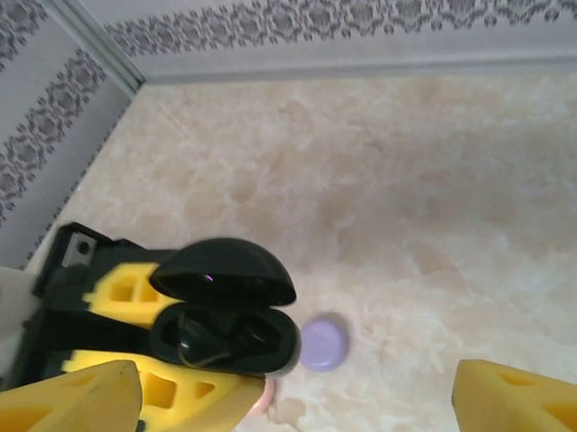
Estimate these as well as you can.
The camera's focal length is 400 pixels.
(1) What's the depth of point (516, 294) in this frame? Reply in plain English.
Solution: Point (516, 294) appears at a camera distance of 13.4 inches.
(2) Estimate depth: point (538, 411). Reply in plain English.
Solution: Along the camera's viewing axis, point (538, 411) is 2.5 inches out.
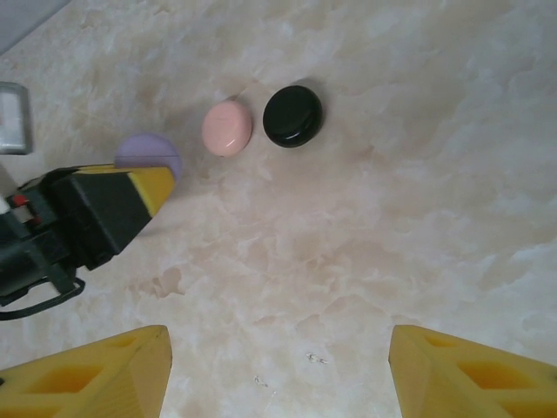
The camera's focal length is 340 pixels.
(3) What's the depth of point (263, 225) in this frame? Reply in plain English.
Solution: Point (263, 225) appears at a camera distance of 11.2 inches.
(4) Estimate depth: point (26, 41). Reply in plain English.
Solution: Along the camera's viewing axis, point (26, 41) is 22.3 inches out.
